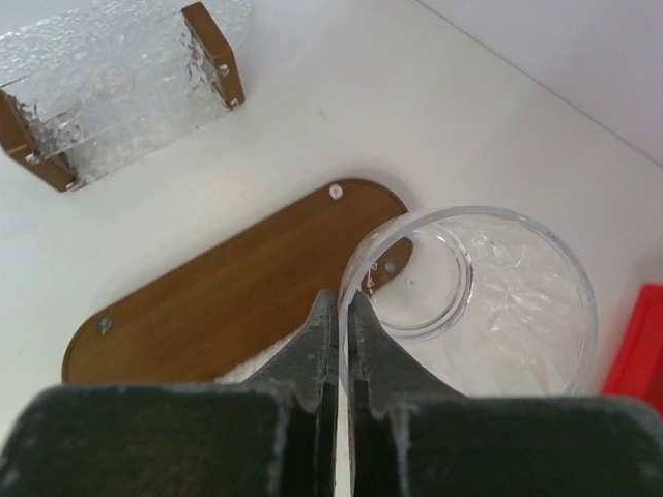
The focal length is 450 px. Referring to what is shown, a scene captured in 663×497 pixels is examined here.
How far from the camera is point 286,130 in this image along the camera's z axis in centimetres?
43.4

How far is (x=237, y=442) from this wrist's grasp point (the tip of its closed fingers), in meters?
0.118

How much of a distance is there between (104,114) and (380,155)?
240 millimetres

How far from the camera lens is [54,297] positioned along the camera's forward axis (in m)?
0.387

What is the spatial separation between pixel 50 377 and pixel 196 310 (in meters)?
0.134

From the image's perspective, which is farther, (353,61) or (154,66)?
(353,61)

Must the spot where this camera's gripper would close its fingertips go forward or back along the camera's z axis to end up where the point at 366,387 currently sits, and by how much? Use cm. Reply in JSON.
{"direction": "back", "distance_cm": 7.6}

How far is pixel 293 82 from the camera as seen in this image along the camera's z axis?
44.9 cm

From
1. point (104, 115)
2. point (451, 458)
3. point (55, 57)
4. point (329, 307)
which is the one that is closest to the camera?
point (451, 458)

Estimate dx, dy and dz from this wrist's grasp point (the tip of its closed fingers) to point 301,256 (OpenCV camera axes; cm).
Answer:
(-2.9, -1.0, 22.7)

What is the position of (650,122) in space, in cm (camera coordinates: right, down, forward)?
(31.1, -12.3, 41.9)

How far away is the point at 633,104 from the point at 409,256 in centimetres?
26.9

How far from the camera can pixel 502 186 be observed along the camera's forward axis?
0.424m

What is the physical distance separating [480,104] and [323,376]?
0.432m

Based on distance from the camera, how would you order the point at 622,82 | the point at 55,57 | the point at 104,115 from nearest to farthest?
the point at 104,115
the point at 622,82
the point at 55,57

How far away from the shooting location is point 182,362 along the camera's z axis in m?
0.352

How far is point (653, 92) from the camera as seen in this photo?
0.393m

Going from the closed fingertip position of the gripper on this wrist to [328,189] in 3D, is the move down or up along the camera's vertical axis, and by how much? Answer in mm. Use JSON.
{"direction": "up", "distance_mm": 68}

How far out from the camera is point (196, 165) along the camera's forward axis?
423 mm

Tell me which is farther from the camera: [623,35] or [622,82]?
[622,82]

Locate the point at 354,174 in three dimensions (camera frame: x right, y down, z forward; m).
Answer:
(0.023, -0.070, 0.424)

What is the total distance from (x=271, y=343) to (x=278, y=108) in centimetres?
22.9

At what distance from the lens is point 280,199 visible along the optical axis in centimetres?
41.6

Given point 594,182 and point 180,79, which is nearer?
point 180,79

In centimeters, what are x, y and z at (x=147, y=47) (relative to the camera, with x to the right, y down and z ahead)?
(-15.4, -17.0, 38.0)

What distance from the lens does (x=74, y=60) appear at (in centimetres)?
37.2

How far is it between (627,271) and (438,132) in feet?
0.729
